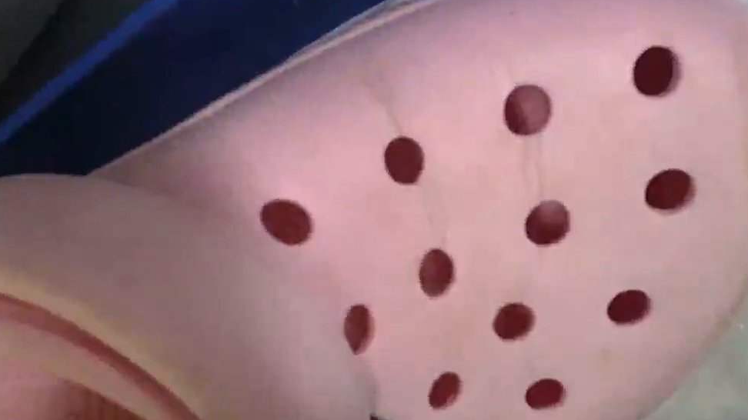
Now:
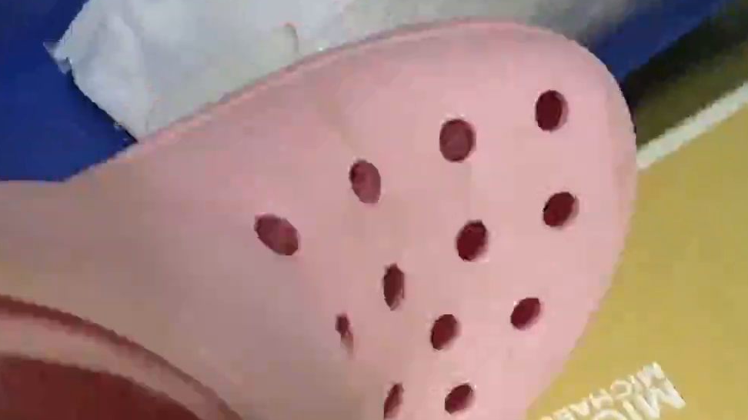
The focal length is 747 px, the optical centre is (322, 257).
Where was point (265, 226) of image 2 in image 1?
moved
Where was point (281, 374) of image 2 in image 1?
moved
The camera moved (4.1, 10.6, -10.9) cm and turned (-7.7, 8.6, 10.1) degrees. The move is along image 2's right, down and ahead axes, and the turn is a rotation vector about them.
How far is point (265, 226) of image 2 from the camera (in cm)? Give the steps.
Match in image 1: it moved, so can't triangulate
Depth ~ 13.8 cm
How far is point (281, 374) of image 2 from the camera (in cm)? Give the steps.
Match in image 1: it moved, so can't triangulate
Depth ~ 11.4 cm
